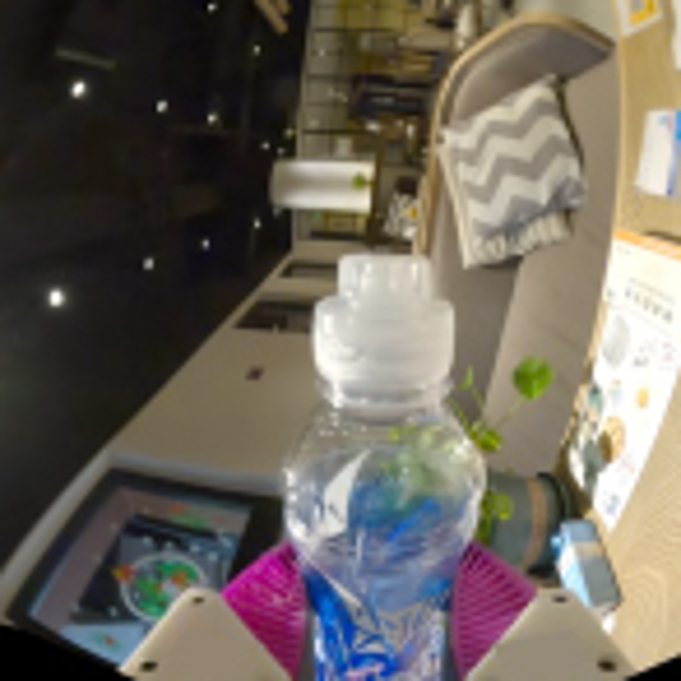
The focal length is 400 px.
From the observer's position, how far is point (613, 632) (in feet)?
0.822

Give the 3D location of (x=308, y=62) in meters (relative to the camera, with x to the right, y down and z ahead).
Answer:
(-0.617, -4.281, 5.090)

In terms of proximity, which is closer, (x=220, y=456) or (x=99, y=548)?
(x=99, y=548)

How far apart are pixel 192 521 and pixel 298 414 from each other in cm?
99.3

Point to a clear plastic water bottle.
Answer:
(382, 511)

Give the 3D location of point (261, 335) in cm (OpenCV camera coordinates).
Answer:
(-74.0, -5.2, 374.6)

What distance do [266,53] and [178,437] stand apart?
5499 millimetres

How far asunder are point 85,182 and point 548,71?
9.217 ft

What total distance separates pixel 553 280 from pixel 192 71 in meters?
4.027

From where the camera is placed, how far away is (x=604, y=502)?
13.60 inches

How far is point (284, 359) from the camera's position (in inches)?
129.18

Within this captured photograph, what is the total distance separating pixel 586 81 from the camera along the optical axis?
732 mm

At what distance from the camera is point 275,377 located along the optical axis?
2.959 m

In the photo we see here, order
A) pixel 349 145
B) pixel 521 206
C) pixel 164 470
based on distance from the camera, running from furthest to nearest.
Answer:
pixel 349 145 → pixel 164 470 → pixel 521 206

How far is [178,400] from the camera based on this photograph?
8.385 ft

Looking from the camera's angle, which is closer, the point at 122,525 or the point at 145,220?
the point at 122,525

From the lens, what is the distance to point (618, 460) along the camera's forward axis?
0.338 m

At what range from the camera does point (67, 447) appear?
1.969 metres
